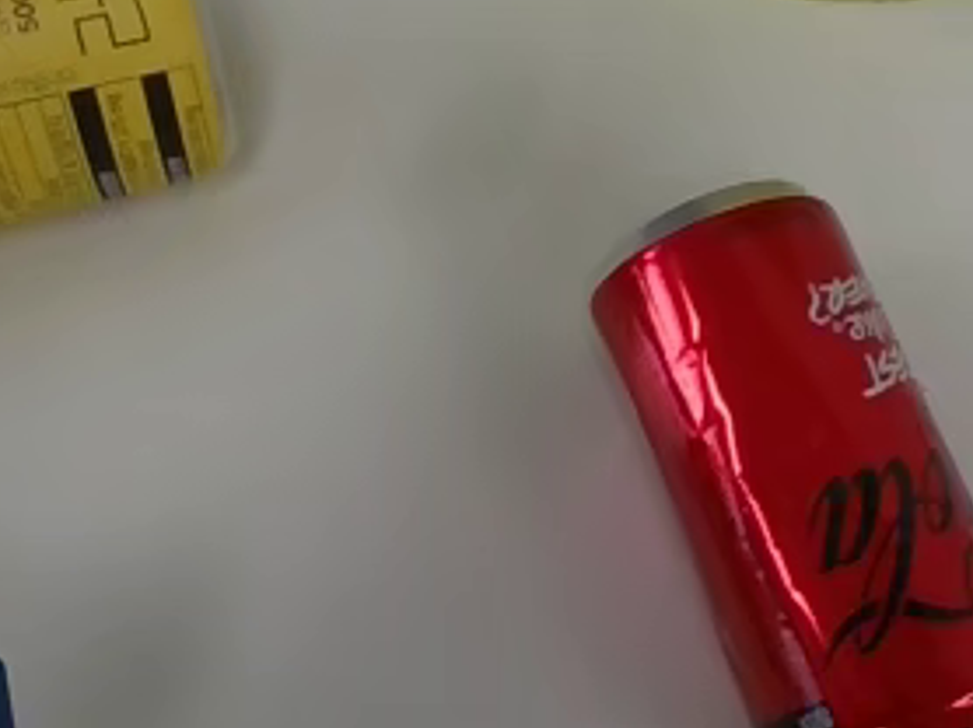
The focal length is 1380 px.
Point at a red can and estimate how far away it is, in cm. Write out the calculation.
Location: (813, 488)
Edge pixels: (681, 531), (939, 430)
Span in pixels = √((939 - 681)² + (531 - 430)²) = 277 px
Actual span ≈ 4.9 cm
Depth = focal length · actual span / span in pixels = 1380 · 4.9 / 277 = 24.4 cm
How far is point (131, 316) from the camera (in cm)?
28.7
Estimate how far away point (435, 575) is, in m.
0.270
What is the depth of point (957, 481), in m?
0.241
